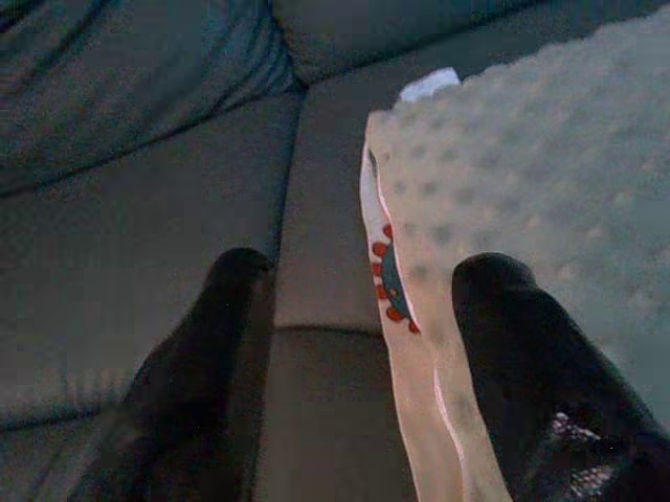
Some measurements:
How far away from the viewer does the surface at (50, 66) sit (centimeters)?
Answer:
38.8 centimetres
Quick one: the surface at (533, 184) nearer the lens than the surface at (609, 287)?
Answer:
No
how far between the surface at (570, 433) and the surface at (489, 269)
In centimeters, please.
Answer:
4.3 centimetres
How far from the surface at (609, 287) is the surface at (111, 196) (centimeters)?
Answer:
44.2 centimetres
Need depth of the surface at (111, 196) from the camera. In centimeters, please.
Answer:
42.9 centimetres
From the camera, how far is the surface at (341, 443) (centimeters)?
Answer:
18.6 centimetres
